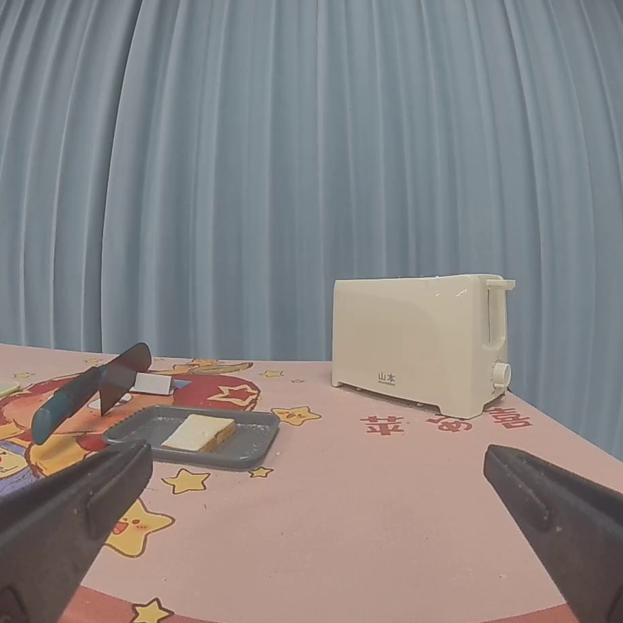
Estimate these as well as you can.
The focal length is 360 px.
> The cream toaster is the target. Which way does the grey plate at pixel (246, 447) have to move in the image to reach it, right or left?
right
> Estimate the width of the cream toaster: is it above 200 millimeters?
no
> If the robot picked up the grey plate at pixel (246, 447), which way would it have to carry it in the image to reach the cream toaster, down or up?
up
